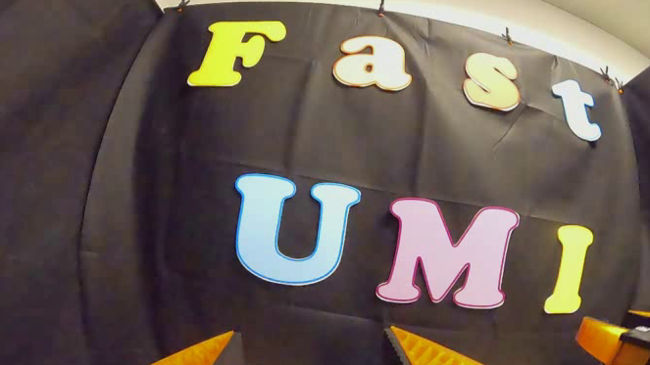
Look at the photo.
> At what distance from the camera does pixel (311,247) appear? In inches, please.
28.6
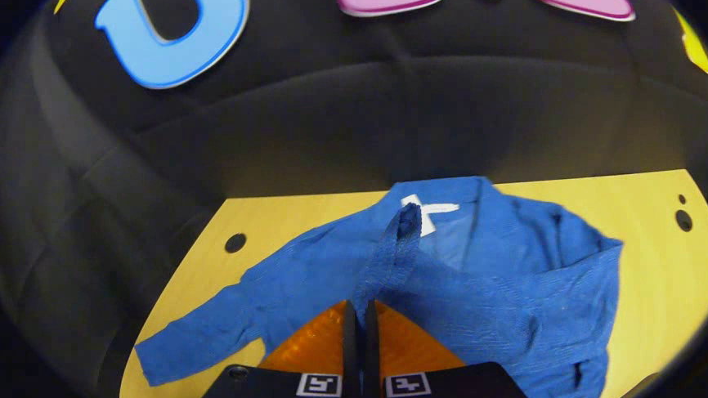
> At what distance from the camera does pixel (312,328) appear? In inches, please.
4.4
